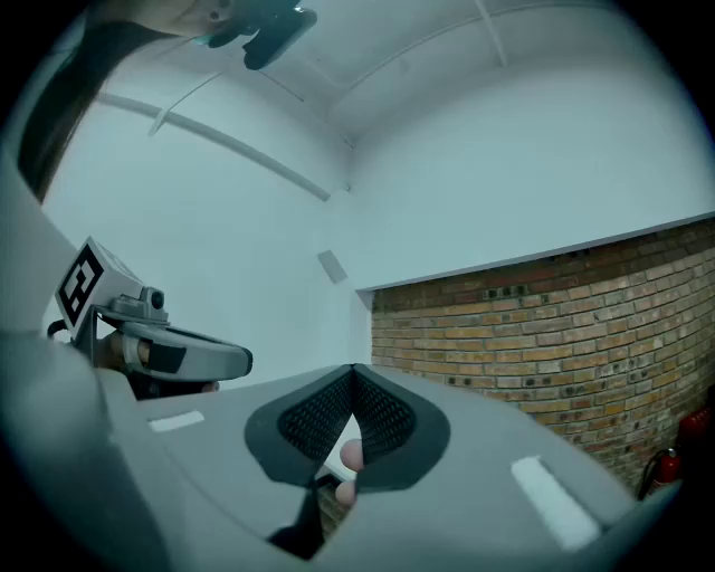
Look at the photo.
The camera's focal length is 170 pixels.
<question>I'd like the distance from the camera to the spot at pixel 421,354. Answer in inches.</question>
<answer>33.5in</answer>
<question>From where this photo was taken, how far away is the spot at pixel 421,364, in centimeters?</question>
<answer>83.6cm</answer>
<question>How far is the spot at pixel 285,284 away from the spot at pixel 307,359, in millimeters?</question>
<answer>450mm</answer>
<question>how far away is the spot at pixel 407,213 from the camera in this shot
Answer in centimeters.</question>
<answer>94.1cm</answer>
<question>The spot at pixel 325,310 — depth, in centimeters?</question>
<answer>106.9cm</answer>
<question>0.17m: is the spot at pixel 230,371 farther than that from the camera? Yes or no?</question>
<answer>no</answer>
